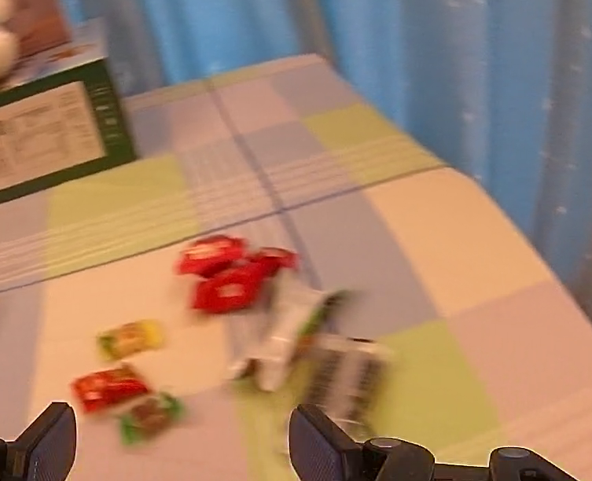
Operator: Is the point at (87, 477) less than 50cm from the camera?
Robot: Yes.
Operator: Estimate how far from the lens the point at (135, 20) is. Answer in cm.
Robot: 81.0cm or so.
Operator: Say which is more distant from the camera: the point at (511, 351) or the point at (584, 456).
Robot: The more distant is the point at (511, 351).
